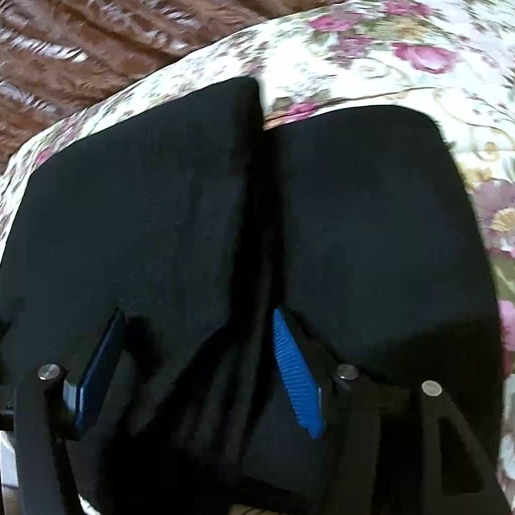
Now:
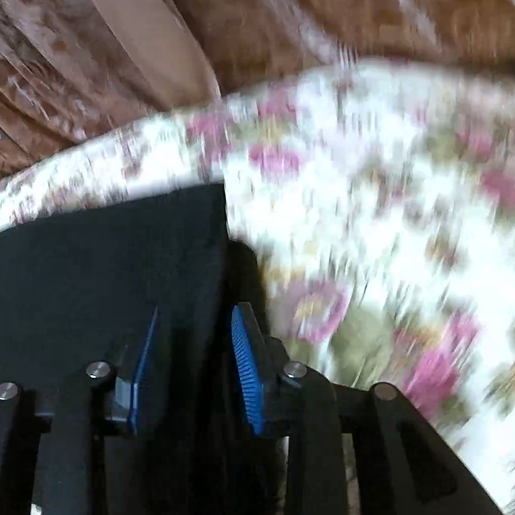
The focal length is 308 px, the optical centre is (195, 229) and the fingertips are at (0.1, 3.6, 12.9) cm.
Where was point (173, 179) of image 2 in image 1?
[305, 70]
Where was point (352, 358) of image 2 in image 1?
out of view
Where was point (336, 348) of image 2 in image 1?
out of view
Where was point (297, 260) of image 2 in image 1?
[482, 164]
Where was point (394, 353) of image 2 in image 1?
out of view
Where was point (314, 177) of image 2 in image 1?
[471, 73]
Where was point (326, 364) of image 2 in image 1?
out of view
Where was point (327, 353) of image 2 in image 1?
out of view
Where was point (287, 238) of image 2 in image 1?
[467, 137]
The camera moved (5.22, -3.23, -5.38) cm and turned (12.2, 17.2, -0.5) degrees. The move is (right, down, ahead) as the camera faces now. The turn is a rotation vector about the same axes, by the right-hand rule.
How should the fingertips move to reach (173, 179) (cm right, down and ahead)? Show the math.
In image 1: (305, 70)
Lens distortion: too large to triangulate
Depth ~ 36.1 cm
Right of the camera = (x - centre x) * depth / focal length = (173 - 195) * 36.1 / 308 = -2.6 cm
Down from the camera = (y - centre y) * depth / focal length = (179 - 229) * 36.1 / 308 = -5.9 cm
Offset = (right, down, depth) - fingertips = (-2.6, -5.9, 36.1) - (0.1, 3.6, 12.9) = (-2.7, -9.5, 23.2) cm
Would the fingertips close on that exact spot? no
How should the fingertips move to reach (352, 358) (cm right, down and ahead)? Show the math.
In image 1: out of view, so can't triangulate
Depth ~ 15.9 cm
Right of the camera ~ 9.6 cm
Down from the camera ~ 7.9 cm
Offset = (right, down, depth) - fingertips = (9.6, 7.9, 15.9) - (0.1, 3.6, 12.9) = (9.5, 4.3, 3.0) cm
Would the fingertips close on that exact spot? no
